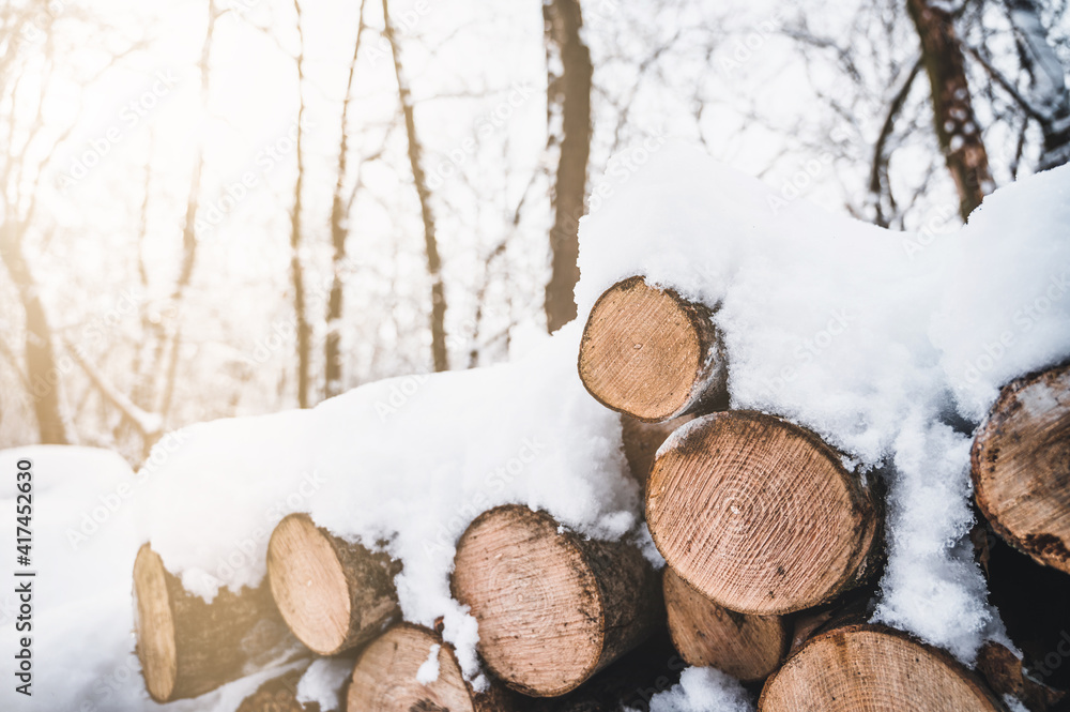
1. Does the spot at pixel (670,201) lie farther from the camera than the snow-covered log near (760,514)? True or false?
True.
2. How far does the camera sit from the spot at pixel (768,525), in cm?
Approx. 75.9 cm.
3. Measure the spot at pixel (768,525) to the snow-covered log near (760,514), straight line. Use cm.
Approx. 1.6 cm.
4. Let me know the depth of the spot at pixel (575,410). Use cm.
Approx. 106.1 cm.
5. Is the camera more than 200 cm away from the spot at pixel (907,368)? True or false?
False.
